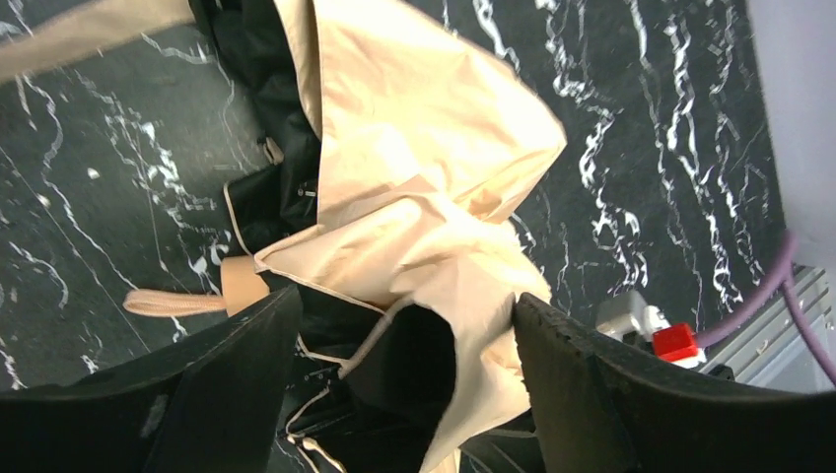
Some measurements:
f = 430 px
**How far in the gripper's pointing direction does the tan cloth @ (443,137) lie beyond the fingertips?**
Around 0.088 meters to go.

